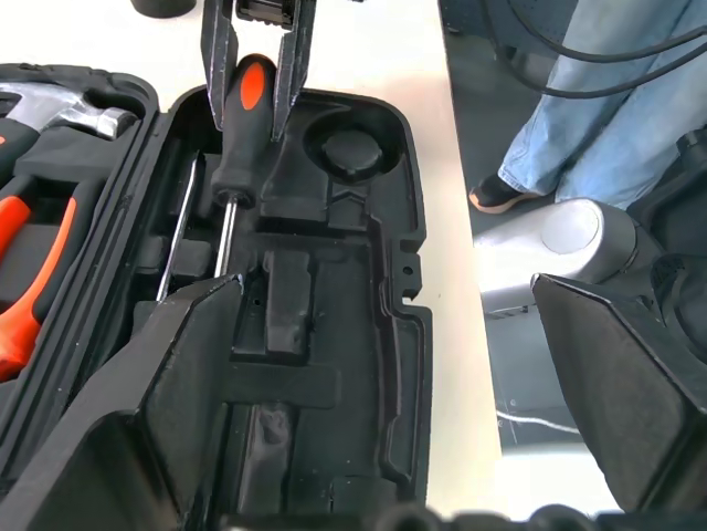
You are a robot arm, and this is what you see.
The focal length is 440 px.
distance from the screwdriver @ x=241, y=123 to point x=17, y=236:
12.0 cm
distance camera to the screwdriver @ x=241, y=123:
20.3 cm
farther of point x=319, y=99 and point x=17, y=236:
Point x=319, y=99
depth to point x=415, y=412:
17.1 cm
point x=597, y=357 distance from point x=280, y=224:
17.4 cm
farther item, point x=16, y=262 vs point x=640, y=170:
Point x=640, y=170
